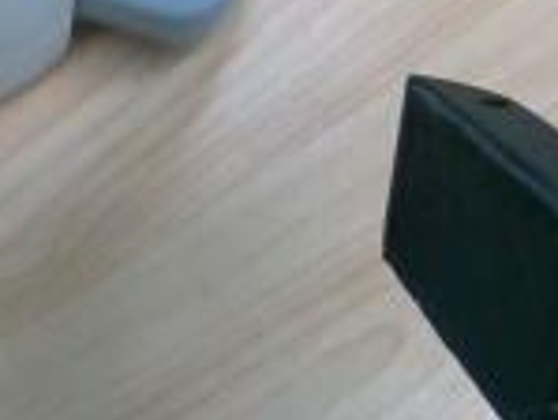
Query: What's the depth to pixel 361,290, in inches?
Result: ~7.8 in
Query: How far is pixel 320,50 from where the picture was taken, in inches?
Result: ~8.9 in
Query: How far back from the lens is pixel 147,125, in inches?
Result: ~8.0 in
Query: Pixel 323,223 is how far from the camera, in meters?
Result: ~0.203 m
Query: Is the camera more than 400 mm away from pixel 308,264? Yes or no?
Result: no
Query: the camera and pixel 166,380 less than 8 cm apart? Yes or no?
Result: no
